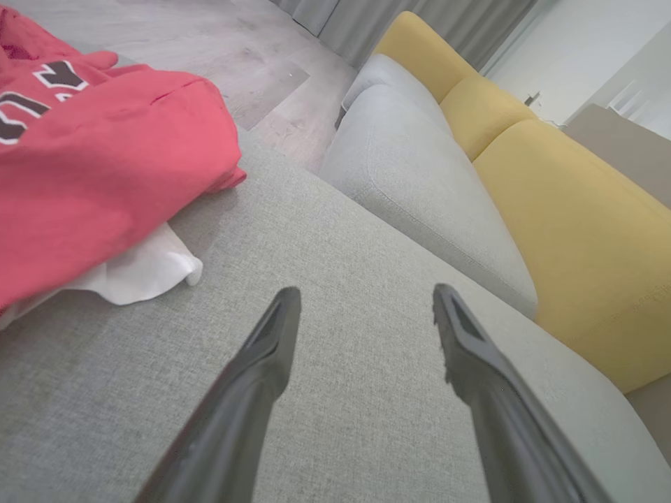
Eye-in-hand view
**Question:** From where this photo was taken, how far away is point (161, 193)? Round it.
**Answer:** approx. 18 centimeters

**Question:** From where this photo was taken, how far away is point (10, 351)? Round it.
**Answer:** approx. 15 centimeters

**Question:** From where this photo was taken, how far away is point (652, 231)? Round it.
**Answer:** approx. 69 centimeters

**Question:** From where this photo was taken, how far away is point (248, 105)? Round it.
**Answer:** approx. 139 centimeters

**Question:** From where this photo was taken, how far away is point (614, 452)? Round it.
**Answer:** approx. 38 centimeters

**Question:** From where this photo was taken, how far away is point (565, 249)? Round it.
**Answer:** approx. 86 centimeters

